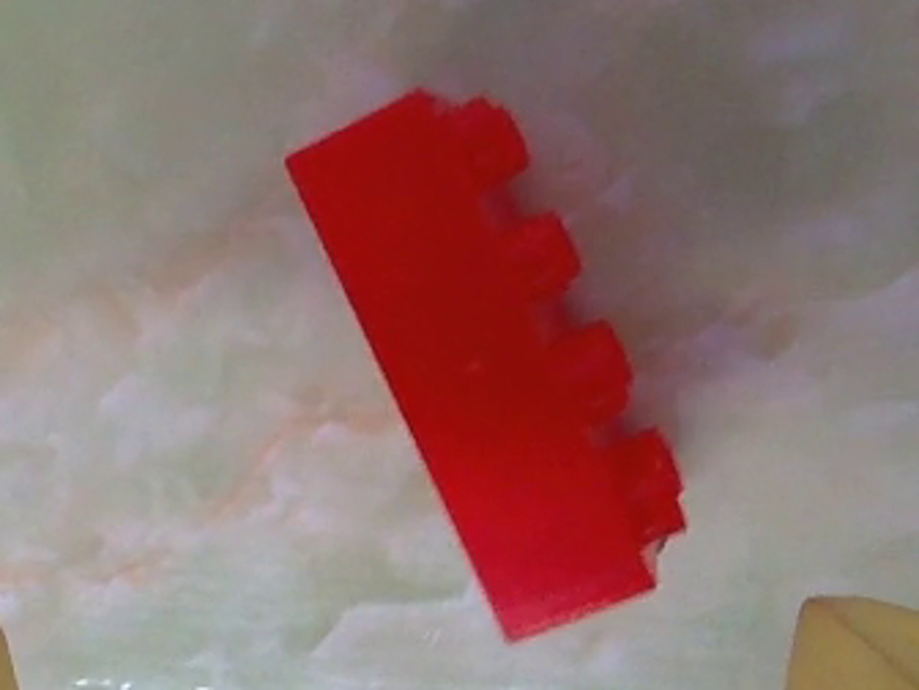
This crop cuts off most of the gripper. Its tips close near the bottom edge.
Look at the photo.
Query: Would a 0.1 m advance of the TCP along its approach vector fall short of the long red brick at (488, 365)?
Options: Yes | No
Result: No
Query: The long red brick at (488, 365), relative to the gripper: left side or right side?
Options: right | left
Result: right
